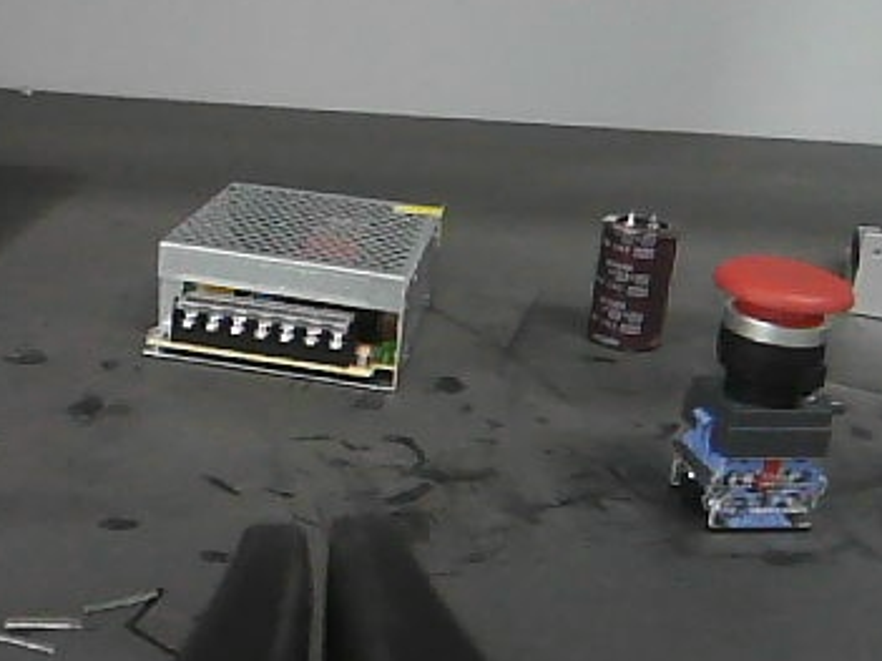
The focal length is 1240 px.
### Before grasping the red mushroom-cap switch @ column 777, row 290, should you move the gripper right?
Yes.

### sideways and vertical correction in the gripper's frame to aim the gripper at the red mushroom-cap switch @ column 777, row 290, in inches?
Right 5.2 inches and down 2.3 inches.

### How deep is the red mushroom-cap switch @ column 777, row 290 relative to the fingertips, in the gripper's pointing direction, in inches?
8.9 inches.

